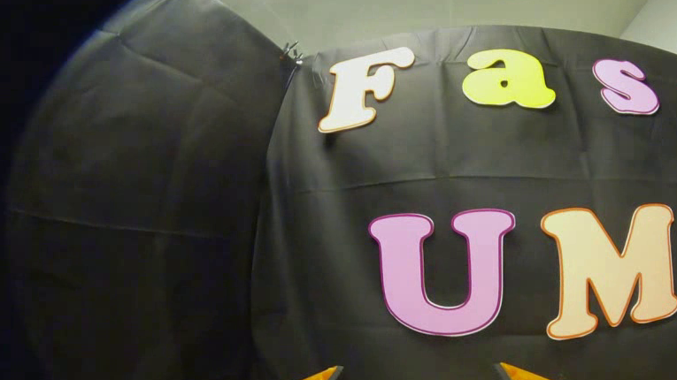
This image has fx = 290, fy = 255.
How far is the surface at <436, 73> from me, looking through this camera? 65.2 cm or so.
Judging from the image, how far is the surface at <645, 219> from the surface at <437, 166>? Around 47.9 cm, point to point.
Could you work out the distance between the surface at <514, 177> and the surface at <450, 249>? About 21.8 cm apart.
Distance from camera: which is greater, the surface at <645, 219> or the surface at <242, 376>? The surface at <242, 376> is more distant.
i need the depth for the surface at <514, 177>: Looks like 49.1 cm.
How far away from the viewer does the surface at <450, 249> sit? That's 51.2 cm.
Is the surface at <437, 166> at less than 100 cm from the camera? yes
